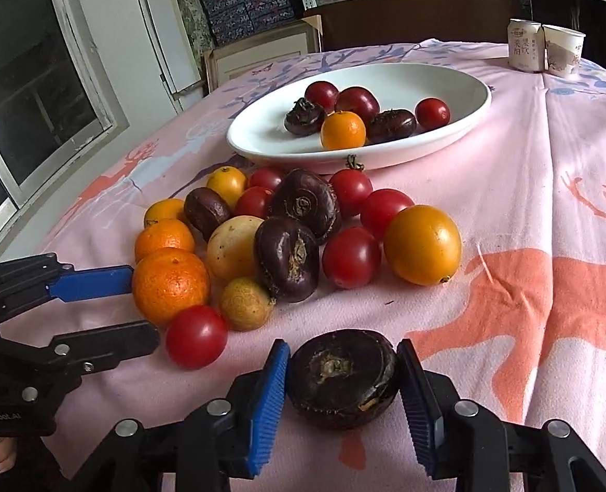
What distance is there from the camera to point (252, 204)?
0.203 m

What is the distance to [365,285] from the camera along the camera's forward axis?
0.519ft

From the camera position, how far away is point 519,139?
0.723 ft

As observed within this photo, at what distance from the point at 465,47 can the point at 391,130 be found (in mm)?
505

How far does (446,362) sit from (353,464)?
0.056 m

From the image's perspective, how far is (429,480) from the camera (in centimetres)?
7.9

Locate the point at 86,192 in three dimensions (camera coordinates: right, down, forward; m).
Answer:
(-0.360, -0.092, 0.434)

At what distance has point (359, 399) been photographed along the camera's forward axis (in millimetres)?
94

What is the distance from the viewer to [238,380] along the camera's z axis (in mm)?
95

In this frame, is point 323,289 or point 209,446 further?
point 323,289

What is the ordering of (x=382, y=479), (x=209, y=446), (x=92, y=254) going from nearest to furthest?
1. (x=209, y=446)
2. (x=382, y=479)
3. (x=92, y=254)

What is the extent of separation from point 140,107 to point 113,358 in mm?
1530

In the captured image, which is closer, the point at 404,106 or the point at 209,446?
the point at 209,446

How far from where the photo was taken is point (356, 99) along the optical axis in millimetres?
258

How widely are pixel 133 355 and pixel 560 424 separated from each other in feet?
0.545

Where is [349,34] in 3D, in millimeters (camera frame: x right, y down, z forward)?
(165, -907, 1137)

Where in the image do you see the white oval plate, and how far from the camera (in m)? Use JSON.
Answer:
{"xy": [466, 119], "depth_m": 0.192}

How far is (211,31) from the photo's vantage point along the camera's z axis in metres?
1.449

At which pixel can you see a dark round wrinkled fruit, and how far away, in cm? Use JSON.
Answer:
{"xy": [343, 384], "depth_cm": 10.0}
